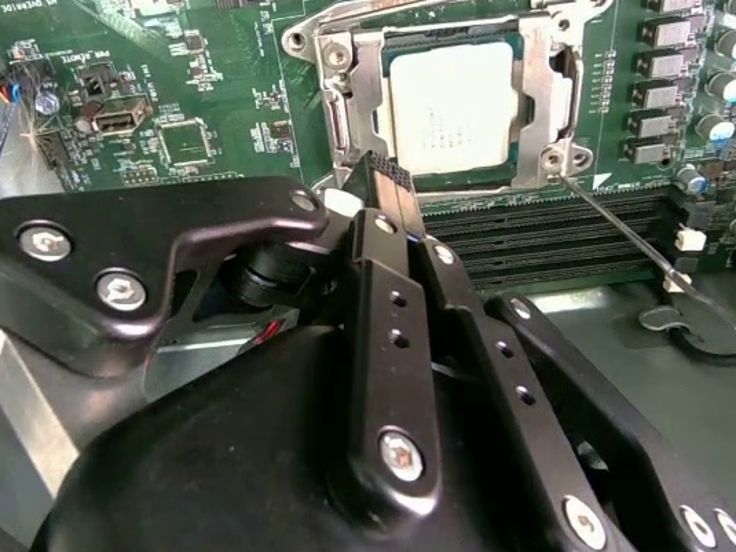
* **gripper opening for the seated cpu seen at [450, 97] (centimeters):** 4.2
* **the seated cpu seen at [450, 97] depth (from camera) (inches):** 6.9
